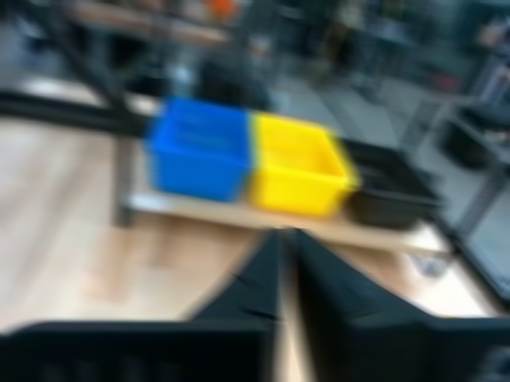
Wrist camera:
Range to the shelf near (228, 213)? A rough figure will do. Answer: That's 414 millimeters.
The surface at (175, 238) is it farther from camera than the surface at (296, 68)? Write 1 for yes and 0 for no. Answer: 0
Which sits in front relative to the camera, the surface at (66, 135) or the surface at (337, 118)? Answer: The surface at (66, 135) is nearer the lens.
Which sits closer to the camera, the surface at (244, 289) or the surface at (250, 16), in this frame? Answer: It looks like the surface at (244, 289) is nearer.
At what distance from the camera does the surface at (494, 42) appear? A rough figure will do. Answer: The surface at (494, 42) sits about 3447 millimeters away.
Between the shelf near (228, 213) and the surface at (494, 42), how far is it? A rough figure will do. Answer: That's roughly 4114 millimeters.
